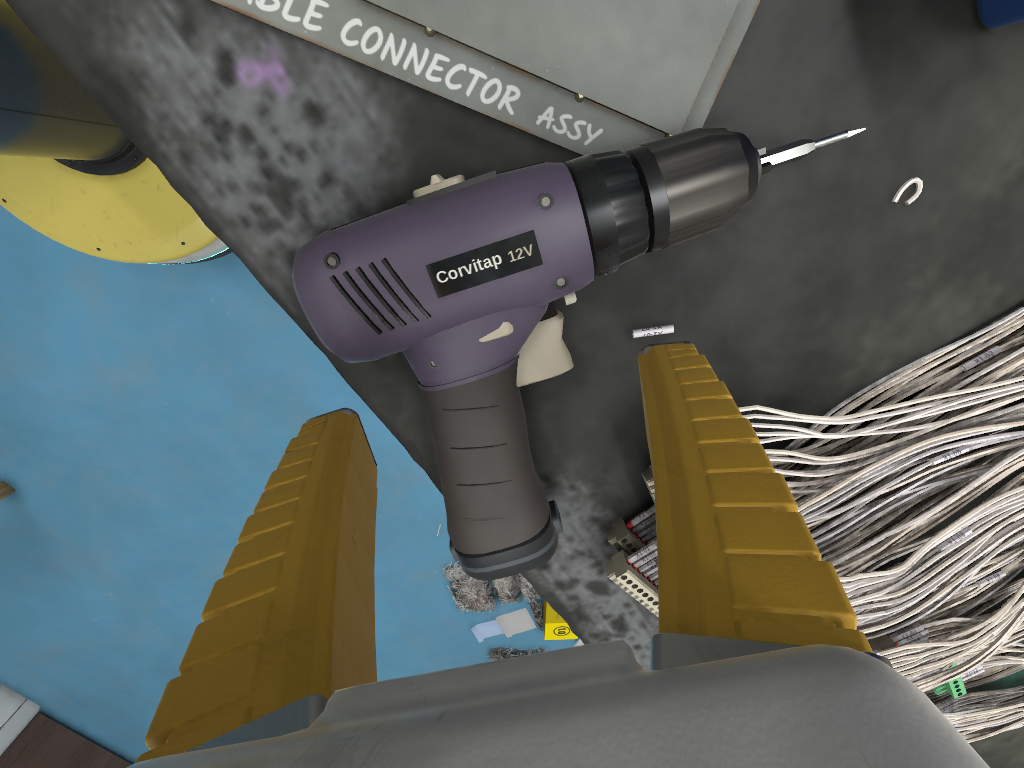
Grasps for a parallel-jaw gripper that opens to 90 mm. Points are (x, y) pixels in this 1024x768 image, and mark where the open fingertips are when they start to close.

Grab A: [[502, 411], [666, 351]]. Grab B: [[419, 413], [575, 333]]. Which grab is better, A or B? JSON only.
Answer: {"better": "B", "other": "finger_hits_object"}

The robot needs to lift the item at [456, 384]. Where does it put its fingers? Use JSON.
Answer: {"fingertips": [[421, 415], [581, 346]]}

